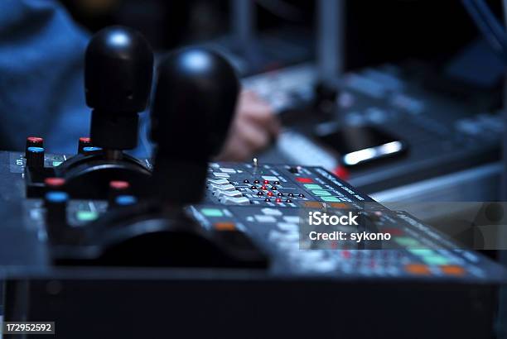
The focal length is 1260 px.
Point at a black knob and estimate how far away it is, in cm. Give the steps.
Location: (190, 121)
Opposite edges: (174, 202), (204, 50)
Size in pixels = sqrt((204 - 174)**2 + (202 - 50)**2) = 155 px
Actual size ~ 7.8 cm
Depth = focal length * actual size / size in pixels = 1260 * 7.8 / 155 = 63.4 cm
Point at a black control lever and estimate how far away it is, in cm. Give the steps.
Location: (108, 116)
Opposite edges: (89, 198), (130, 29)
Size in pixels = sqrt((130 - 89)**2 + (198 - 29)**2) = 174 px
Actual size ~ 9.6 cm
Depth = focal length * actual size / size in pixels = 1260 * 9.6 / 174 = 69.5 cm
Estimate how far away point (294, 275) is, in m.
0.62
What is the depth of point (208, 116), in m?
0.63
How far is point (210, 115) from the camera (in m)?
0.63
